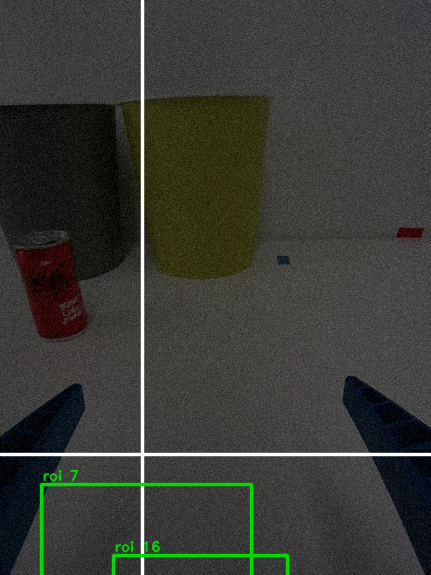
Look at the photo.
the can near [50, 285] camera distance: 13.2 inches
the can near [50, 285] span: 4.4 inches
